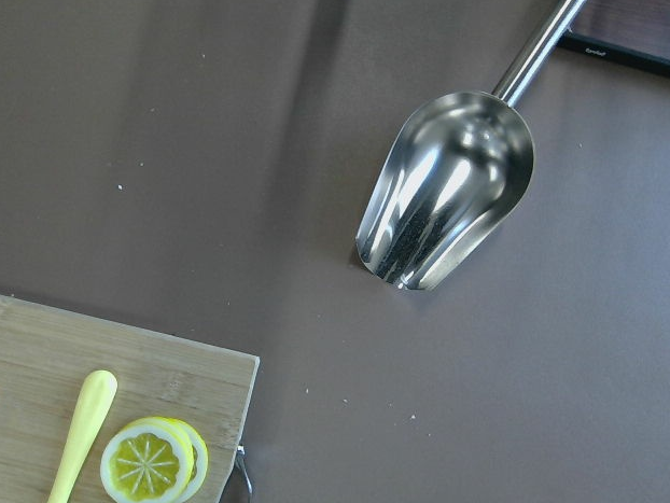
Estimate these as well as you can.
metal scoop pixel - (448,194)
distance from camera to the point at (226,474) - 34.7 cm
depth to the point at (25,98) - 37.5 cm
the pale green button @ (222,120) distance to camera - not in frame
